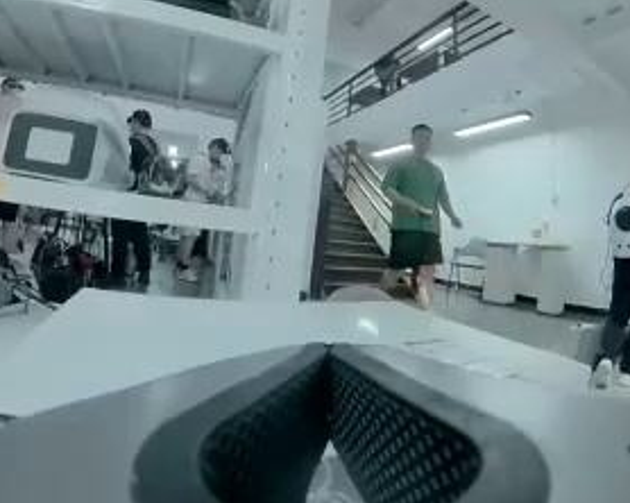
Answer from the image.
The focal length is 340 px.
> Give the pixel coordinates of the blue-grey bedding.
I'd need a view that shows the blue-grey bedding, and this one doesn't.
> Along the viewing direction, how far away is the white shelving rack located at column 50, row 32?
0.67 meters.
